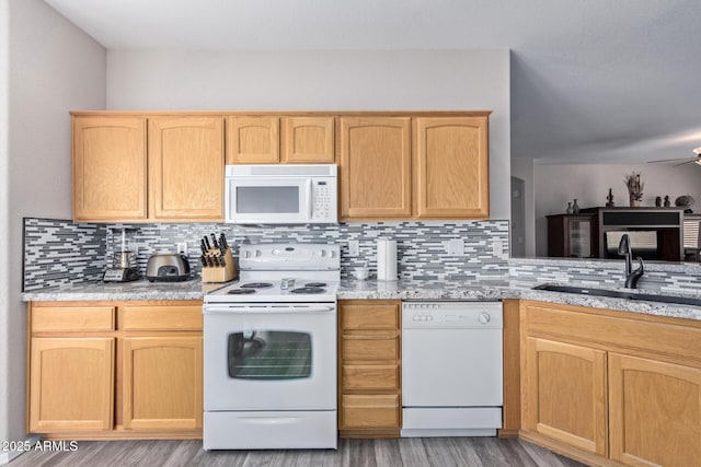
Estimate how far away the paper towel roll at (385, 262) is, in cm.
256.6
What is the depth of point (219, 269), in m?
2.488
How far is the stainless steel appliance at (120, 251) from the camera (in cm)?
254.8
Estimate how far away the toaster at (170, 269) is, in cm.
251.4
